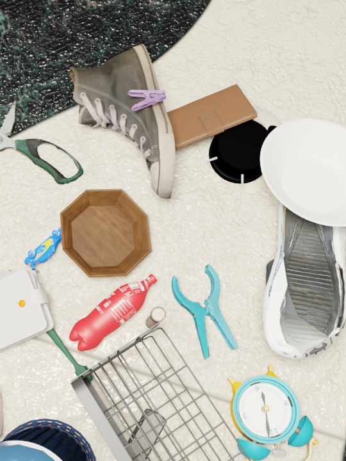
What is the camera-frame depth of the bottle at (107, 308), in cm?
79.0
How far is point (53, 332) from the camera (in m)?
0.792
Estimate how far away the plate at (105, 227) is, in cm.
81.3
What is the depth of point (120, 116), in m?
0.781
